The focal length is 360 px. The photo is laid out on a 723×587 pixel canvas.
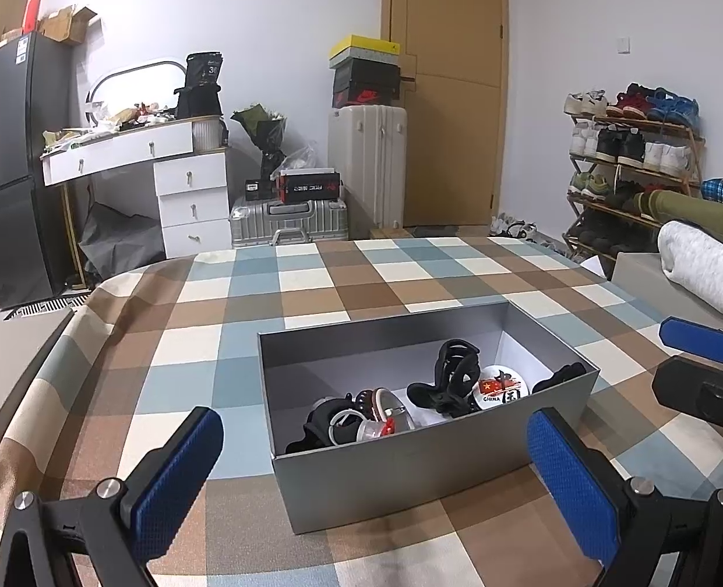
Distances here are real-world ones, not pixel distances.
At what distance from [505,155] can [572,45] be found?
37.56 inches

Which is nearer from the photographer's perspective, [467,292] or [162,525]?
[162,525]

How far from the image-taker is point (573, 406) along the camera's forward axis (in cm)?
17.3

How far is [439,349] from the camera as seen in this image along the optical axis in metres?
0.244

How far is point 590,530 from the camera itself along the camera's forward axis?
5.7 centimetres

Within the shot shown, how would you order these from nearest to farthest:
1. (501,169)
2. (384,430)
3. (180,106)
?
(384,430) → (180,106) → (501,169)

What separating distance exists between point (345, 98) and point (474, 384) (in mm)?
1670

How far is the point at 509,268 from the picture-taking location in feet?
1.629

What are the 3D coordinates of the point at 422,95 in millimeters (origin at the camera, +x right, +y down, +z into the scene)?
(357, -1209, 1930)

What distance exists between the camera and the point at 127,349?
28.6cm

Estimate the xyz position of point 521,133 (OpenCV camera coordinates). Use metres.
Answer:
(1.030, -1.059, 2.008)

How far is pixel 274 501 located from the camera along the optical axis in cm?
16.6

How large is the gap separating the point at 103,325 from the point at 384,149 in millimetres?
1465

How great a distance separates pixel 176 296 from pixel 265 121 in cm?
146.5

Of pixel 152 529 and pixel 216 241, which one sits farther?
pixel 216 241

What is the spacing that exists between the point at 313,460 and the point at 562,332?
307 mm

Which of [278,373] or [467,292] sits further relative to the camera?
[467,292]

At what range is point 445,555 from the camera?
0.447ft

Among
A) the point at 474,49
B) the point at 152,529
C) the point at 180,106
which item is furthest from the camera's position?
the point at 474,49

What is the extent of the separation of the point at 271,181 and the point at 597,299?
136.4 centimetres

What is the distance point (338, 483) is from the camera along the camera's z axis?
0.447 ft

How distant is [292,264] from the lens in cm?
48.9

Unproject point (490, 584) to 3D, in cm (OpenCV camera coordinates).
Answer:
(5.9, 13.5, 11.8)
